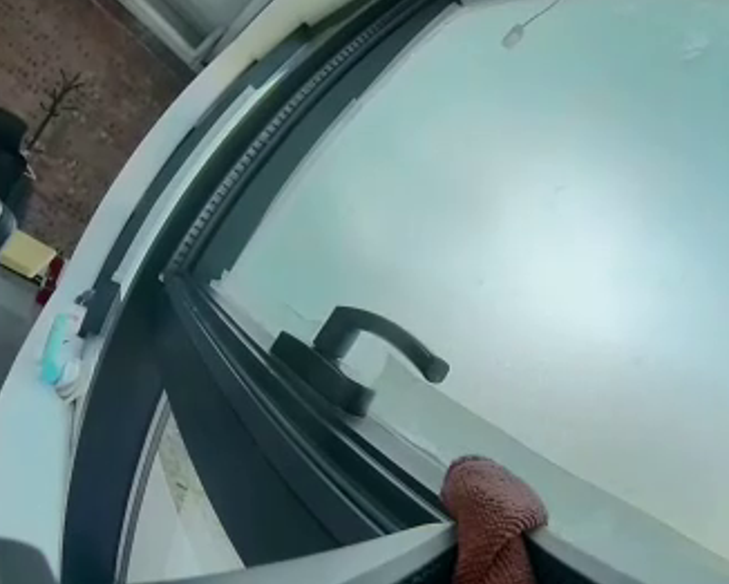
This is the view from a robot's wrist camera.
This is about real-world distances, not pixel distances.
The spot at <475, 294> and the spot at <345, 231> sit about 8.0 inches from each other.
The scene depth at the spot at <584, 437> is 5.4 inches.
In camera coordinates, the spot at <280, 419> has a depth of 7.7 inches.
